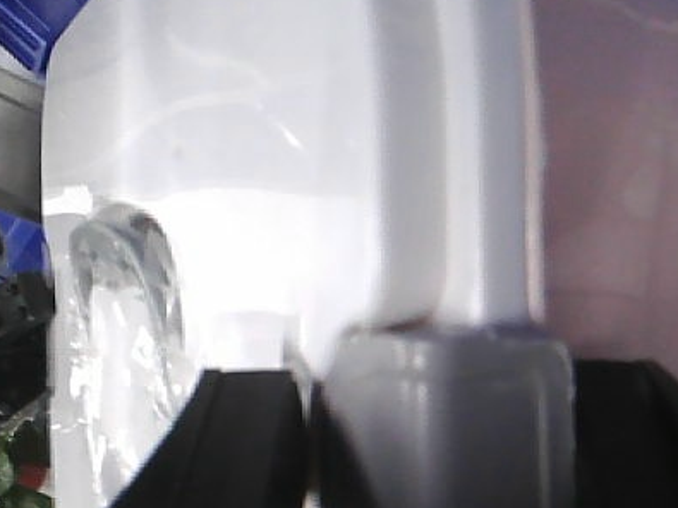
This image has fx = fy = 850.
Depth of the spot at (495, 155) from the viewer, in inches?
=> Around 3.7 inches
How far into the scene is the spot at (79, 203), counting from the camera, in inches?
=> Around 8.0 inches
So how far is the spot at (270, 110) from the spot at (603, 170), in inches?
=> Around 1.9 inches
What distance is there between the spot at (270, 100) and the spot at (495, 155), in inches?
=> Around 1.6 inches
